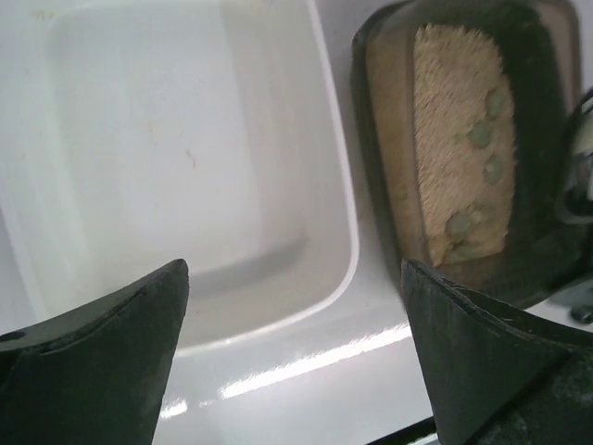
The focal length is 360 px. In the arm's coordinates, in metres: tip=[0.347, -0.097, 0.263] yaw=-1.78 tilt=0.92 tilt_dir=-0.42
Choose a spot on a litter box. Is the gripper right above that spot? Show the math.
Litter box: at (534, 32)
Where the gripper would land: (237, 244)
Offset right in the image ≈ 0.330 m
Offset up in the image ≈ 0.237 m
Image right, in the arm's axes = (cos(yaw), sin(yaw)) = (cos(-1.78), sin(-1.78)) = (-0.208, -0.978)
Image up, in the arm's axes = (-sin(yaw), cos(yaw)) = (0.978, -0.208)
Move = offset right × image right + offset up × image up = 0.330 × (-0.208, -0.978) + 0.237 × (0.978, -0.208) = (0.163, -0.372) m
Target = tip + move = (0.347, -0.097) + (0.163, -0.372) = (0.510, -0.469) m
Length of the move = √(0.163² + (-0.372)²) = 0.406 m
Lined up (within 0.02 m)? 0.406 ≥ 0.02, so no
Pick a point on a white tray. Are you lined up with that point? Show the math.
White tray: at (171, 129)
Where the gripper would land: (237, 244)
Offset right in the image ≈ -0.066 m
Offset up in the image ≈ 0.120 m
Image right, in the arm's axes = (cos(yaw), sin(yaw)) = (cos(-1.78), sin(-1.78)) = (-0.208, -0.978)
Image up, in the arm's axes = (-sin(yaw), cos(yaw)) = (0.978, -0.208)
Move = offset right × image right + offset up × image up = -0.066 × (-0.208, -0.978) + 0.120 × (0.978, -0.208) = (0.131, 0.040) m
Target = tip + move = (0.347, -0.097) + (0.131, 0.040) = (0.478, -0.057) m
Length of the move = √(0.131² + 0.040²) = 0.137 m
Lined up (within 0.02 m)? 0.137 ≥ 0.02, so no
